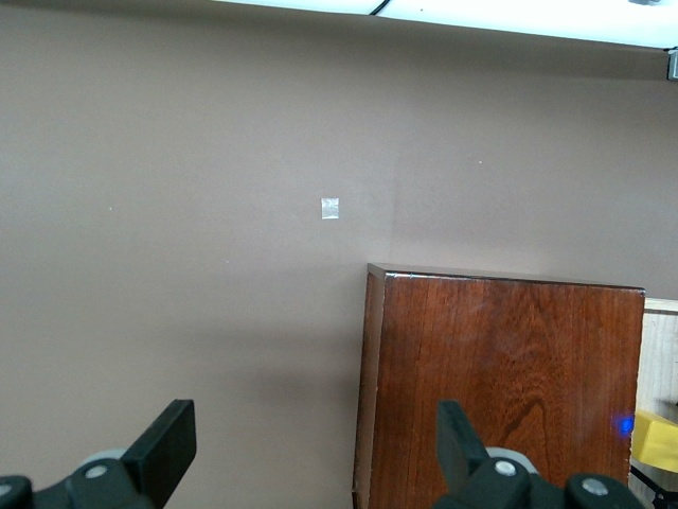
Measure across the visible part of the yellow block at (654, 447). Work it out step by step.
Real size: about 5.4 cm
Opposite edges: (653, 466), (658, 415)
Size in the image = sqrt((658 - 653)^2 + (466 - 415)^2) = 51 px
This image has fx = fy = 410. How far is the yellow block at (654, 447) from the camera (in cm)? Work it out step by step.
Distance from the camera = focal length * real size / size in the image = 410 * 5.4 / 51 = 43.4 cm
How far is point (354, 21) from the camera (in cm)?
59.1
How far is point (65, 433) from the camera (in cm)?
58.6
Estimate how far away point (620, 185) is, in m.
0.609
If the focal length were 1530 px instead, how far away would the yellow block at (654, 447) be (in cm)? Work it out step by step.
Distance from the camera = focal length * real size / size in the image = 1530 * 5.4 / 51 = 162.0 cm
